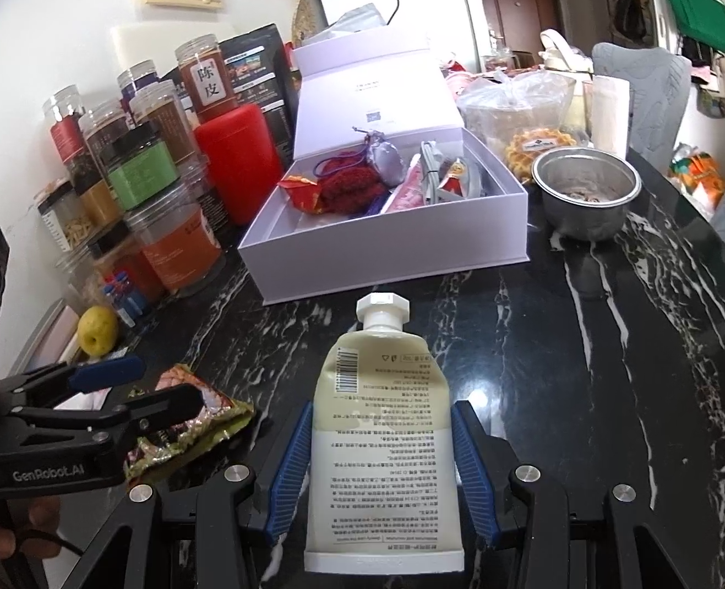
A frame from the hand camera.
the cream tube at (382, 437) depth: 10 cm
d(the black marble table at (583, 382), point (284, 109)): 51 cm
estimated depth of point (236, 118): 35 cm
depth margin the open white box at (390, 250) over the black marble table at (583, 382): 9 cm
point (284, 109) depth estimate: 46 cm
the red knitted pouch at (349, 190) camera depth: 33 cm
